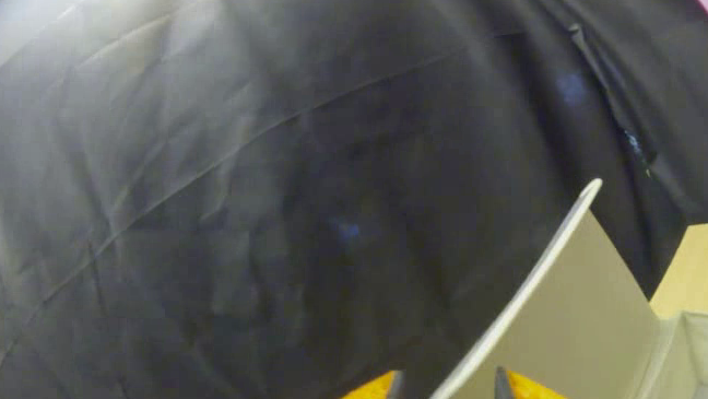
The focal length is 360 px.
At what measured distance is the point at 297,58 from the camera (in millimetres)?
493

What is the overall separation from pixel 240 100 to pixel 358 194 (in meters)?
0.23

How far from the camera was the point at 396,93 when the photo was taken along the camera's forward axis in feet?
1.70

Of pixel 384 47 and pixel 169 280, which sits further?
pixel 384 47

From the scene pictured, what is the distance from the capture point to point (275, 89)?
1.569 ft

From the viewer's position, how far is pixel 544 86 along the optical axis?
61.3 cm

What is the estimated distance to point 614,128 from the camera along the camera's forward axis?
0.65m

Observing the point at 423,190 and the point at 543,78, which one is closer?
the point at 423,190

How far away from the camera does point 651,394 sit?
0.17 m

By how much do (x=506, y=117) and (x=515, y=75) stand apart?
11.2 cm

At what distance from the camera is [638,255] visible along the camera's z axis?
23.69 inches

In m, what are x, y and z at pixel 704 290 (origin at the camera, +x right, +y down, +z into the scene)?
(0.561, 0.159, 0.356)

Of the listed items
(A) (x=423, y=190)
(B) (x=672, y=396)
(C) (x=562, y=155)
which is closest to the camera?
(B) (x=672, y=396)

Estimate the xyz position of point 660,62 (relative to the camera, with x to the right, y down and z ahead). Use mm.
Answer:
(627, -382, 516)

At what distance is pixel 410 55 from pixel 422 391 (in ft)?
1.95

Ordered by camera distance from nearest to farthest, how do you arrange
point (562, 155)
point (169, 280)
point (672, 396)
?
1. point (672, 396)
2. point (169, 280)
3. point (562, 155)

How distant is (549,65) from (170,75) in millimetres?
705

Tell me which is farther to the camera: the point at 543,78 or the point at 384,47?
the point at 543,78

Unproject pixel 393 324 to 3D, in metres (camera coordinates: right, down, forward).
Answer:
(0.048, 0.192, 0.455)

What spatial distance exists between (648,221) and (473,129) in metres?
0.54

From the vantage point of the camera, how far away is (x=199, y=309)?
0.41 metres

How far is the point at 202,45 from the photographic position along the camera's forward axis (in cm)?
46.3

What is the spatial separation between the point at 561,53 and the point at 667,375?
73.8cm
